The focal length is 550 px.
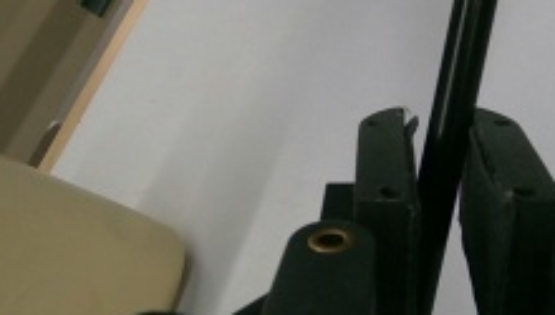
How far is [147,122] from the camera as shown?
13.10 inches

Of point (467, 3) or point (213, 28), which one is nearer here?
point (467, 3)

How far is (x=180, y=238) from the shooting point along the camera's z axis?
0.239 metres

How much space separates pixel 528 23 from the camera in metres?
0.166

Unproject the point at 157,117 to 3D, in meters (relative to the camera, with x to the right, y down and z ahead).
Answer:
(-0.066, -0.023, 0.326)

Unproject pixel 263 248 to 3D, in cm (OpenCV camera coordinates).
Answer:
(-0.4, 3.4, 21.1)

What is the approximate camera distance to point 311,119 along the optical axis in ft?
0.742

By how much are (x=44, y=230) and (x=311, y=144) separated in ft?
0.312

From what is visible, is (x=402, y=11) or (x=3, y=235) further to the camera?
(x=402, y=11)

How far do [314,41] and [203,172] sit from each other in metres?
0.080

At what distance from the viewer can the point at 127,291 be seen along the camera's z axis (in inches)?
8.46

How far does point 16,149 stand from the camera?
142.5 cm

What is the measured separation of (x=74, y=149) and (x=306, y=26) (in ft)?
0.660

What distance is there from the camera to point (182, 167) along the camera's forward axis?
28.1cm

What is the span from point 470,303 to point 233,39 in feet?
0.691

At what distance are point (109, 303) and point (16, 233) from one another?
1.64 inches

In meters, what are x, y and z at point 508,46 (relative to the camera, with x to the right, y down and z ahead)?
(0.076, -0.037, 0.169)

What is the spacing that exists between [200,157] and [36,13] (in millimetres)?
1295

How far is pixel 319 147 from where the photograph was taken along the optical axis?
214mm

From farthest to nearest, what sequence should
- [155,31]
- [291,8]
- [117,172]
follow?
[155,31] → [117,172] → [291,8]

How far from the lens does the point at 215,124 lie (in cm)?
27.8

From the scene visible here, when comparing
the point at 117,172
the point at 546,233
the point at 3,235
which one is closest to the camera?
the point at 546,233
